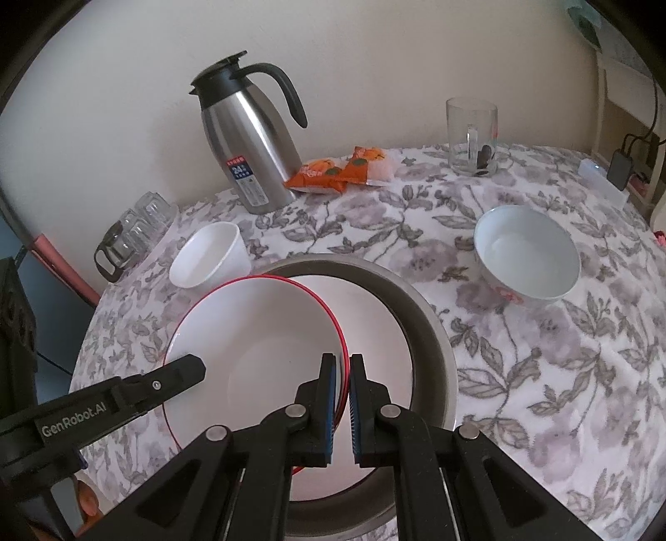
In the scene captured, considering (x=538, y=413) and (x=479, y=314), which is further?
(x=479, y=314)

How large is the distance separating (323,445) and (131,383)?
9.6 cm

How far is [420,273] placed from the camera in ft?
0.861

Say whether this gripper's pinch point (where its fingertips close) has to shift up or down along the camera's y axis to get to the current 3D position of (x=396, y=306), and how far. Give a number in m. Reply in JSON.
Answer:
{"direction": "up", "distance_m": 0.026}

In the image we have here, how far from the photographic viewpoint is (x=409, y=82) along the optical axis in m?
0.341

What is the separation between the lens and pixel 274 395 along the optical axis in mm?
155

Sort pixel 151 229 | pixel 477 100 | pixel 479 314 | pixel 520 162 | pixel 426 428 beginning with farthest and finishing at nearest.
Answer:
pixel 151 229 → pixel 520 162 → pixel 477 100 → pixel 479 314 → pixel 426 428

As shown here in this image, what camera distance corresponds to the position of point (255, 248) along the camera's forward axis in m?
0.365

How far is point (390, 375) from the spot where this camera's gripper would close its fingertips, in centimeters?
4.6

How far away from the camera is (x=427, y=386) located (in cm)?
14.7

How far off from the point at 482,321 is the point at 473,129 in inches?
10.07

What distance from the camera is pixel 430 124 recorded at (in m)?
0.406

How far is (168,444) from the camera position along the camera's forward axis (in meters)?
0.222

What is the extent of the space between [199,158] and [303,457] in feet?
2.123

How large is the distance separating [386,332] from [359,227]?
19.0 centimetres

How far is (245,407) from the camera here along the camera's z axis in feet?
0.507

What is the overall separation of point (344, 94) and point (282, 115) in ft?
0.427

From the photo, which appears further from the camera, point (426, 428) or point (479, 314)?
point (479, 314)

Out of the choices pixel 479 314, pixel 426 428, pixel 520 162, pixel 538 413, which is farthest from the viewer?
pixel 520 162

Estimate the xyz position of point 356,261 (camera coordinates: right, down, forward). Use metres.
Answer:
(0.016, -0.026, 0.215)

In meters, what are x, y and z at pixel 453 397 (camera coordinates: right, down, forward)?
(0.071, 0.063, 0.136)

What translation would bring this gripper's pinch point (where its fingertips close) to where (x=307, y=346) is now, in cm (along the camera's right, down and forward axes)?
(-2.0, -0.4, 2.6)

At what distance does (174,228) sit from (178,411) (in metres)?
0.552

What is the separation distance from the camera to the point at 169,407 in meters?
0.117

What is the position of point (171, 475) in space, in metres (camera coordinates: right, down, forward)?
(-0.045, 0.049, 0.044)

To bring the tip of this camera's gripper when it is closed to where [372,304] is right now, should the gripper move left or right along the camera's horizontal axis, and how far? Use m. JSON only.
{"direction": "right", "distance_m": 0.025}

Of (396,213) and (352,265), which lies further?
(396,213)
